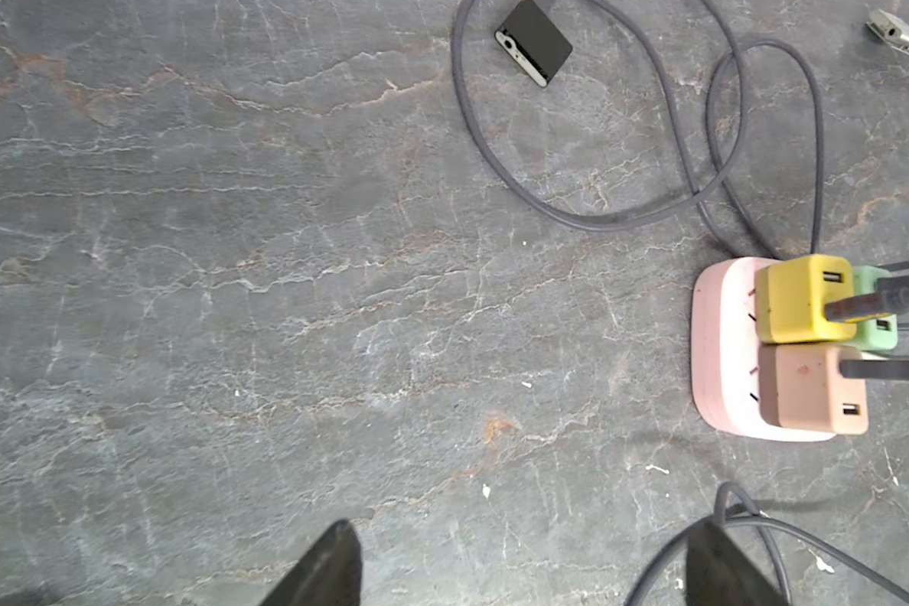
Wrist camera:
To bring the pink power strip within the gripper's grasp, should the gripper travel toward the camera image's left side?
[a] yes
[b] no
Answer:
b
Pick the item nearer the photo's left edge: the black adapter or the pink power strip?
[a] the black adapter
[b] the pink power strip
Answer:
a
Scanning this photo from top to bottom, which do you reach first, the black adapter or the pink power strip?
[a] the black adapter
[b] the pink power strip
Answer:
a
